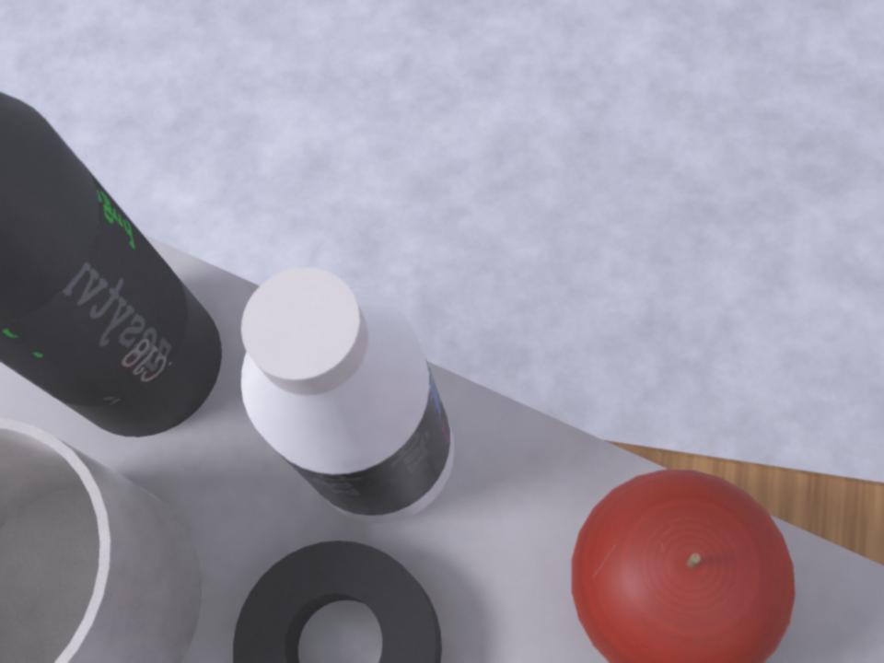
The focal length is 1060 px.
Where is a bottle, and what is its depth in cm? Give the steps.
Pixel: (345, 395)
Endpoints: (282, 456), (412, 327)
Apparent span = sqrt((412 - 282)^2 + (456 - 327)^2) = 183 px
Real span: about 5.1 cm
Distance from the camera = focal length * real span / apparent span = 1060 * 5.1 / 183 = 29.5 cm
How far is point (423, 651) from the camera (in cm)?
34.0
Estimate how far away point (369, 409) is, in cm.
28.4
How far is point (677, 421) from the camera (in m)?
1.247
